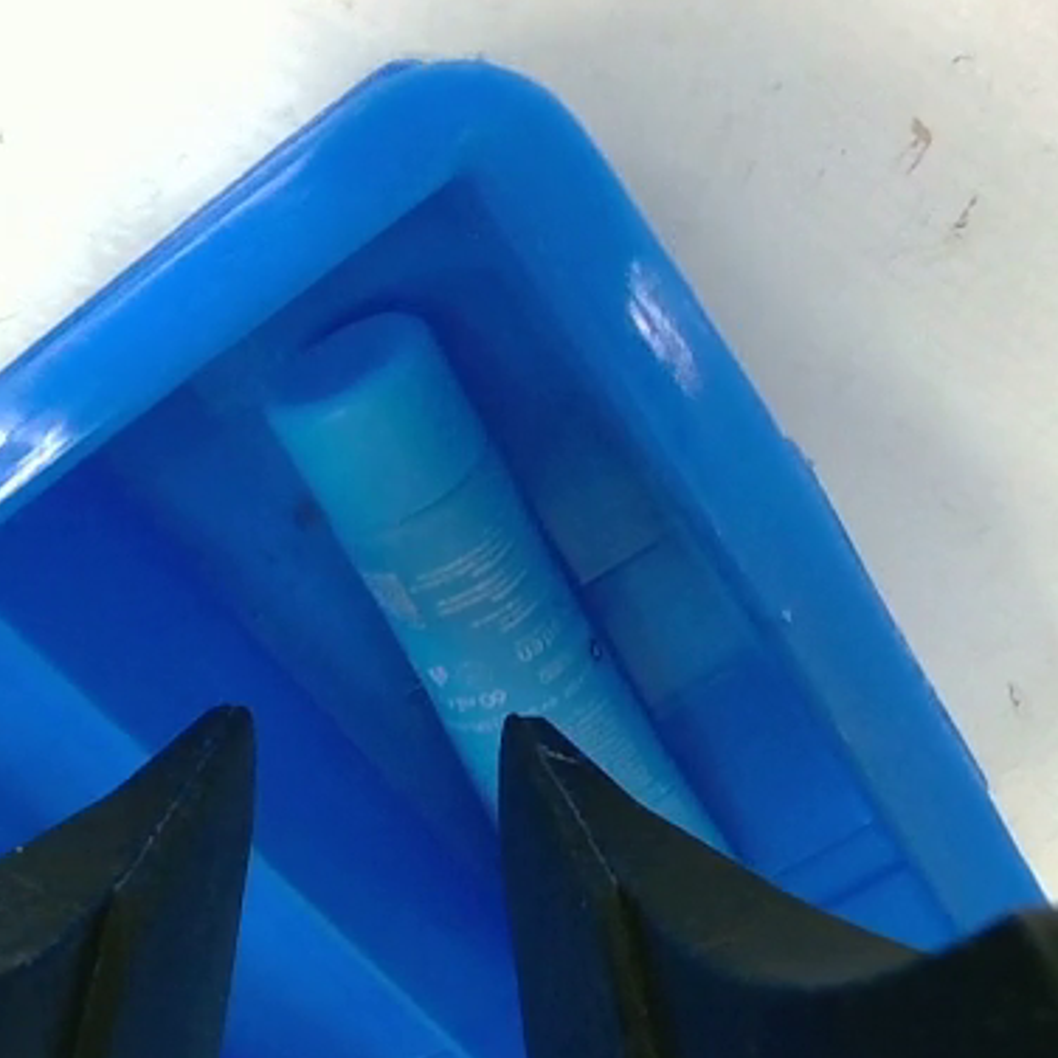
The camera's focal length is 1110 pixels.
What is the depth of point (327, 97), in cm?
17.2
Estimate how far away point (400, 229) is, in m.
0.181
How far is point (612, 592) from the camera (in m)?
0.217
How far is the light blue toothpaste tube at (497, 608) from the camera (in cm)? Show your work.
Physical size ≈ 3.1 cm
Edges: (410, 659), (561, 572)
Size in pixels = sqrt((561 - 410)^2 + (659 - 572)^2) = 174 px
Depth = focal length * physical size / size in pixels = 1110 * 3.1 / 174 = 19.8 cm
